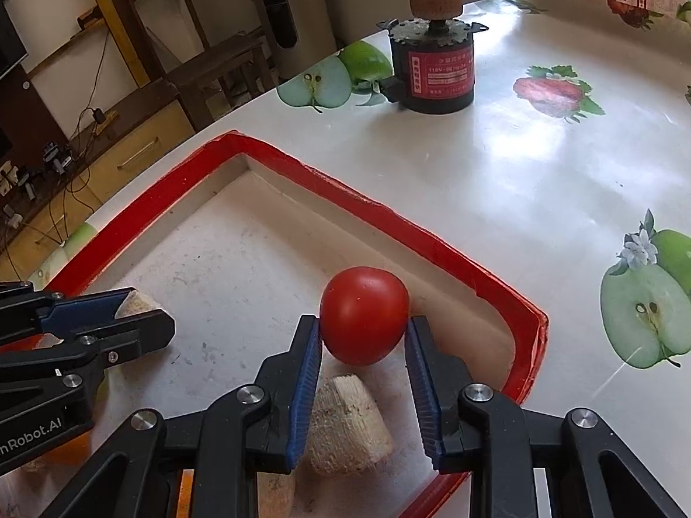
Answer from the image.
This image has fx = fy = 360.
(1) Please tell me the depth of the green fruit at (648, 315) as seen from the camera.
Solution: 4.9 in
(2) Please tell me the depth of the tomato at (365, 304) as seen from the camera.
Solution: 4.3 in
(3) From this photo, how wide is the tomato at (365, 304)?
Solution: 1.1 in
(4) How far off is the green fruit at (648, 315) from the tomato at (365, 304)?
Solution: 5.2 in
